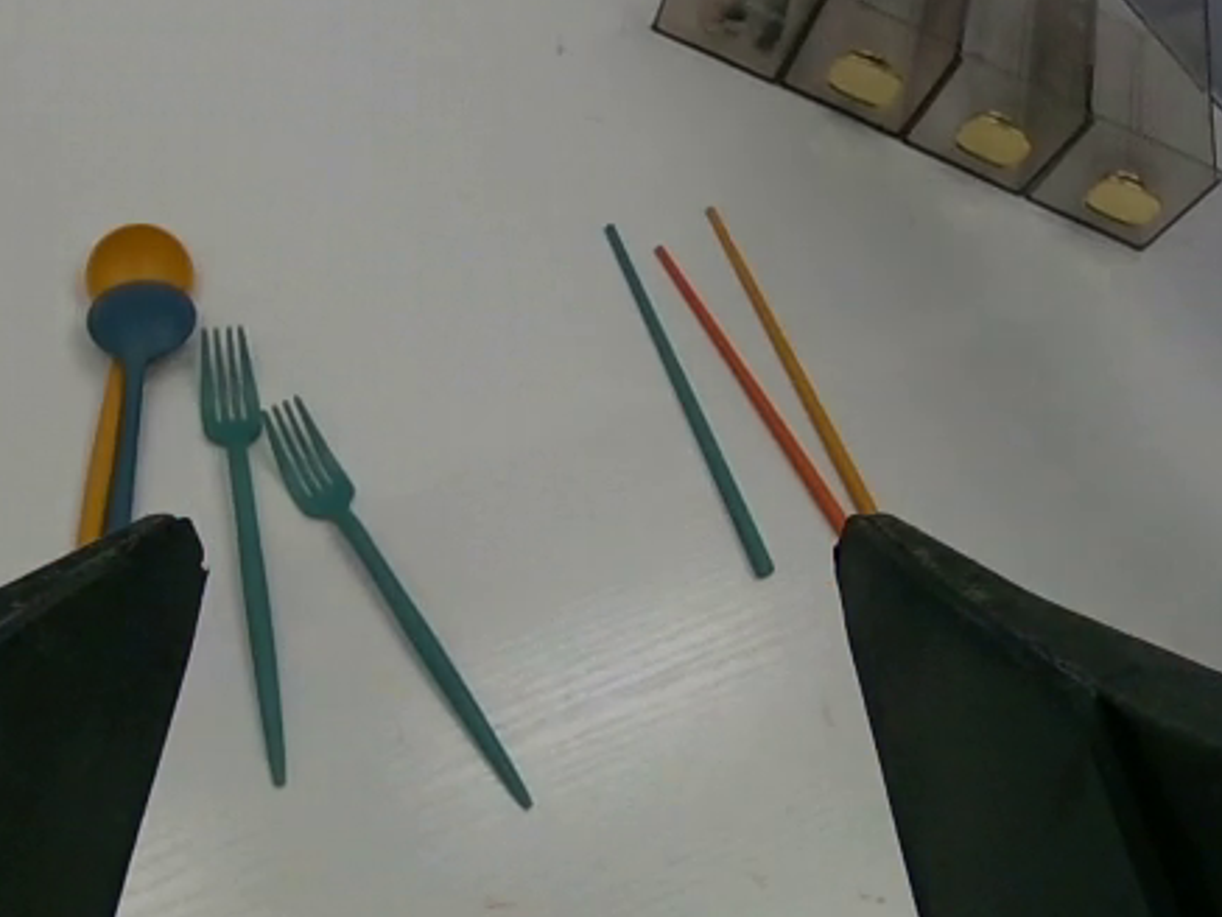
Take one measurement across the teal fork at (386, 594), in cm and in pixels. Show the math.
Physical size ~ 17.8 cm
Opposite edges: (272, 409), (515, 801)
Apparent size = sqrt((515 - 272)**2 + (801 - 409)**2) = 461 px
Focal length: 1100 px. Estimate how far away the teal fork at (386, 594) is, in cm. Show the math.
Depth = focal length * physical size / apparent size = 1100 * 17.8 / 461 = 42.5 cm
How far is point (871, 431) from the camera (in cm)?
51.4
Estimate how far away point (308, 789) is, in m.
0.372
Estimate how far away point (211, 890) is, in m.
0.349
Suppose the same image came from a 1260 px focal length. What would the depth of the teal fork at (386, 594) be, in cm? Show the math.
Depth = focal length * physical size / apparent size = 1260 * 17.8 / 461 = 48.7 cm
